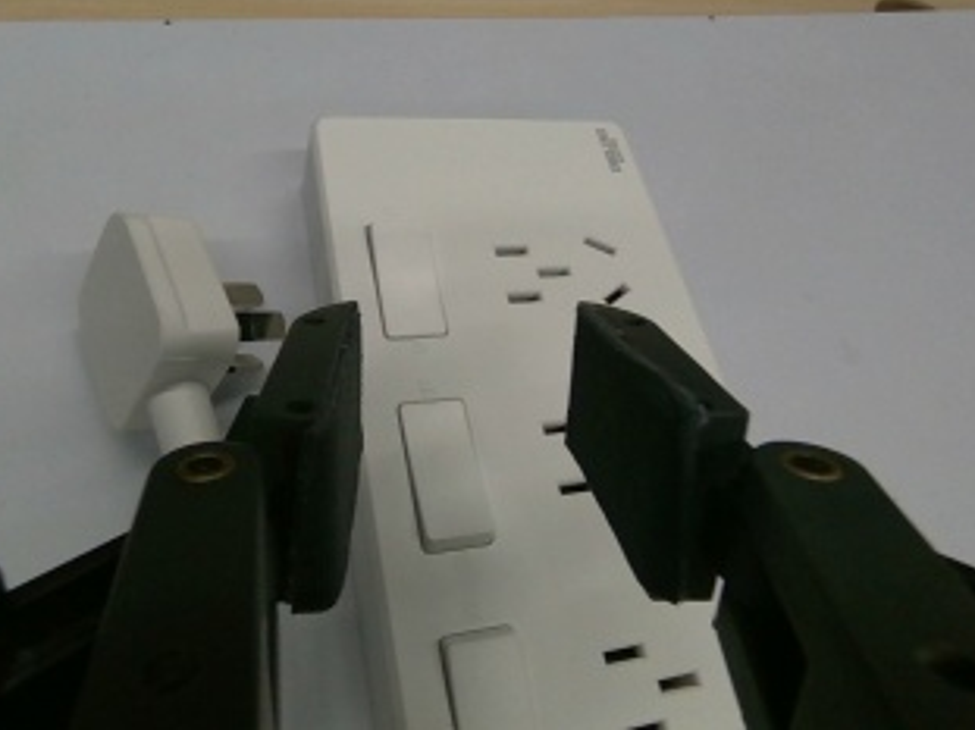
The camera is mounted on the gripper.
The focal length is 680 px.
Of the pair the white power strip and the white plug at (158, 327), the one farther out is the white power strip.
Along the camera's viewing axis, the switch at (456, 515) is thirteen centimetres out.
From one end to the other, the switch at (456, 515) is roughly three centimetres.
